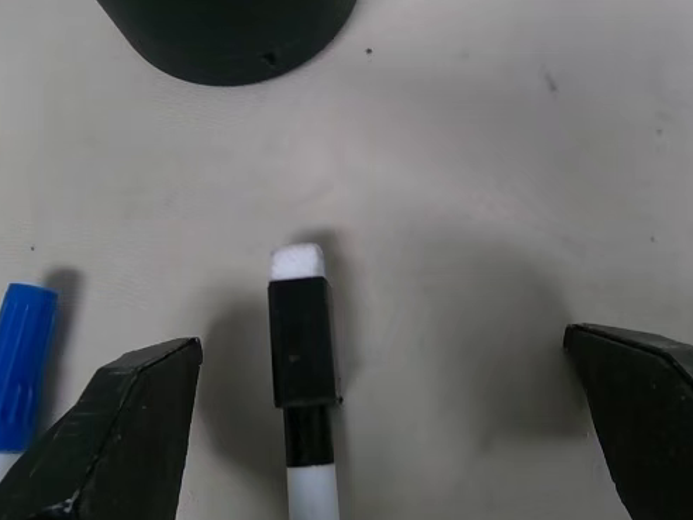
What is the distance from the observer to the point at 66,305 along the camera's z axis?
0.398ft

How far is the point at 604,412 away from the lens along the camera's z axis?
0.293ft

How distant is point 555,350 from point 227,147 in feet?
0.28

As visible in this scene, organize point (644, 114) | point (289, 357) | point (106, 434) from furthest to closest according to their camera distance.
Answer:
1. point (644, 114)
2. point (289, 357)
3. point (106, 434)

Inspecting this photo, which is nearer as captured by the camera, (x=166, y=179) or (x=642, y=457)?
(x=642, y=457)

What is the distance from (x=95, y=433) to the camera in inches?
2.51

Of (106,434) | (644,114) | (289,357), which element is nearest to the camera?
(106,434)

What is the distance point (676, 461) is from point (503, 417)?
0.04 metres

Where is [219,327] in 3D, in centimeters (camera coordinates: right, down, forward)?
(-2.7, 1.4, 11.6)

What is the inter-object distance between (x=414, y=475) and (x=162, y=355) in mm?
53

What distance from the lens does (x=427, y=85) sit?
0.13 m

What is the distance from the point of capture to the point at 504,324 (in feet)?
0.37

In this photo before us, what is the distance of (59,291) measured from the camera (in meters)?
0.12

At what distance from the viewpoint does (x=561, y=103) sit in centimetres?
12.7

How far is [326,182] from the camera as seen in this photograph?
126mm

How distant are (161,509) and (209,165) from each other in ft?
0.26

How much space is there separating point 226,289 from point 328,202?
29 mm

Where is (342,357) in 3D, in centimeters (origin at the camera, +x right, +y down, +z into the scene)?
(-0.1, 2.0, 11.2)

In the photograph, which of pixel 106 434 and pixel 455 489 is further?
pixel 455 489

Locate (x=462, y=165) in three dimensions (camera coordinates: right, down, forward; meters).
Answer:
(0.025, -0.021, 0.124)

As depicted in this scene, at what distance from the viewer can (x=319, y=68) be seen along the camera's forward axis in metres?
0.14

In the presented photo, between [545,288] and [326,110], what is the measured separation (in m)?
0.06
